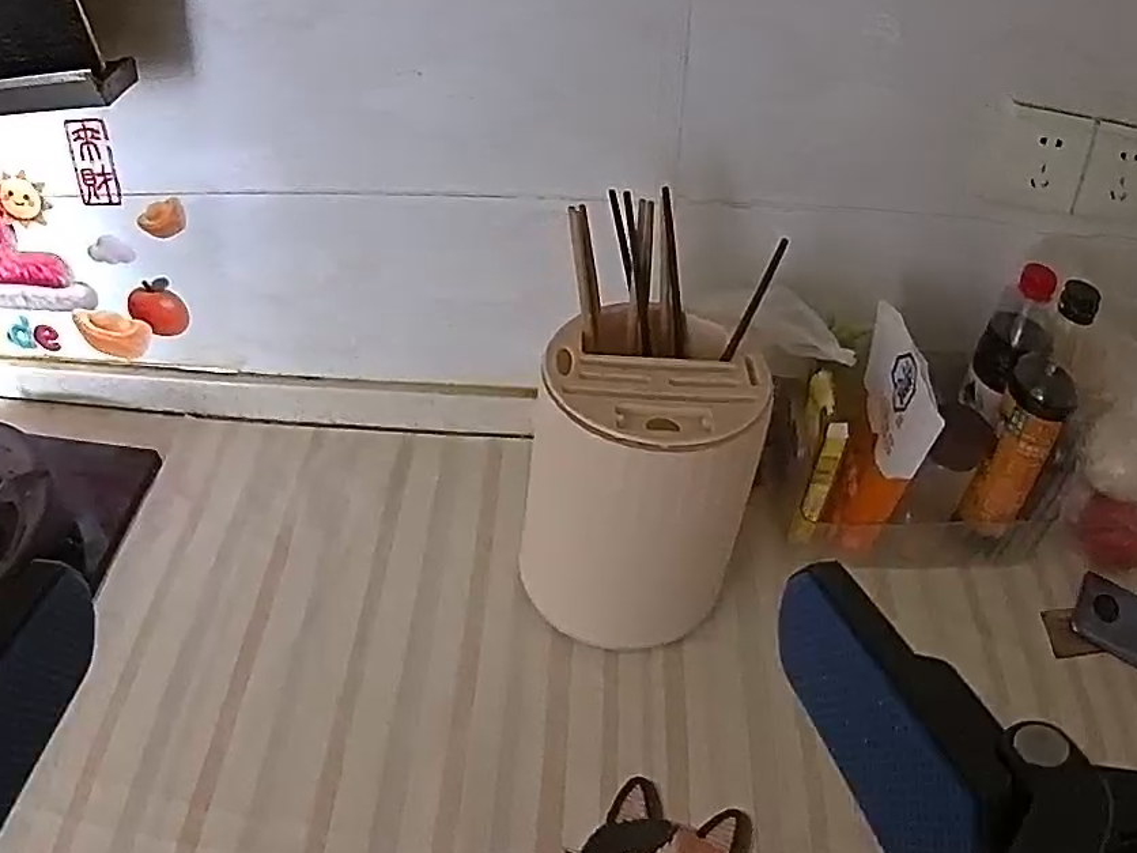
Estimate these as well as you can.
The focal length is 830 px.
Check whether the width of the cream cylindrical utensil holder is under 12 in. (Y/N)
Y.
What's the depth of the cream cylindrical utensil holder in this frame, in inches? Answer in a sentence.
I'd estimate 17.4 in.
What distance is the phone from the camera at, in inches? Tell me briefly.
19.4 in.
